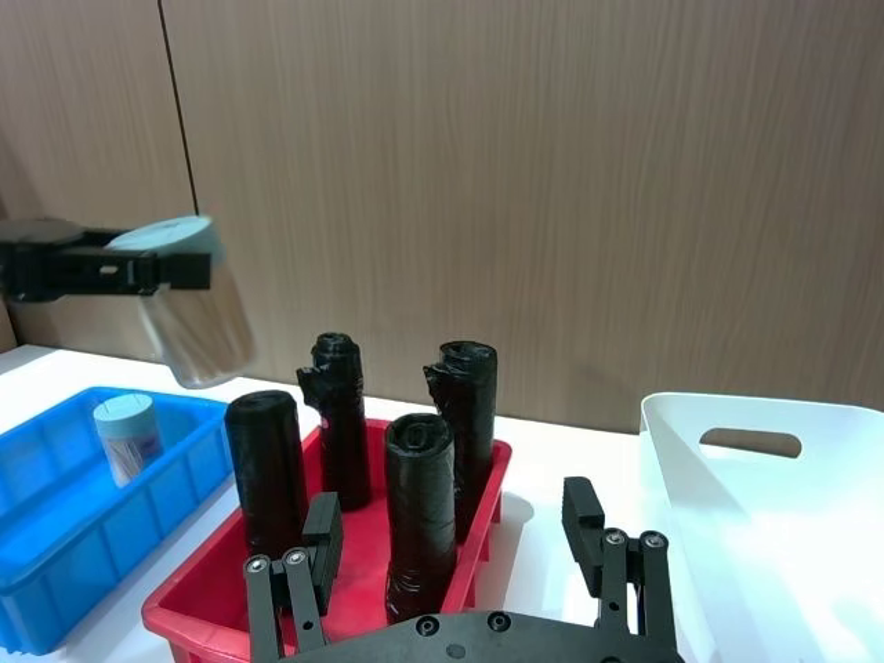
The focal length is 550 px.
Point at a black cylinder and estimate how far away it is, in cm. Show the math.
Position in the image: (419, 438)
Edge pixels: (388, 518), (453, 518)
Apparent size = 453 − 388 = 65 px
Physical size ≈ 3.9 cm
Depth = focal length × physical size ÷ apparent size = 550 × 3.9 ÷ 65 = 33.0 cm
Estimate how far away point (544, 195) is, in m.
0.551
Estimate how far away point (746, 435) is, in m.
0.573
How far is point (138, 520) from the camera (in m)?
0.429
